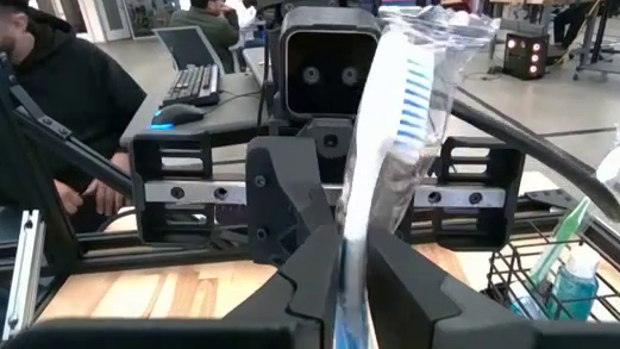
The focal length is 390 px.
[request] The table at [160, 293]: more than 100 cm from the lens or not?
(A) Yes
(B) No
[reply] B
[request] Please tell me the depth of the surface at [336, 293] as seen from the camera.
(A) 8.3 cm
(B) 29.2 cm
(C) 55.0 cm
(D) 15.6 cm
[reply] A
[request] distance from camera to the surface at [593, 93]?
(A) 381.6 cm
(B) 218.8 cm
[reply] A
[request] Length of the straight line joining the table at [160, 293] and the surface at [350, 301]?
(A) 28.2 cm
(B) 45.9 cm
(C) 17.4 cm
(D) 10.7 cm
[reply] B
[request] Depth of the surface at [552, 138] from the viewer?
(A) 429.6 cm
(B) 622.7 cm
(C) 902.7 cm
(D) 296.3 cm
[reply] D
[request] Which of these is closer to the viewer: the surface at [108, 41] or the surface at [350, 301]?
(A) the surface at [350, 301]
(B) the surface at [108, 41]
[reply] A
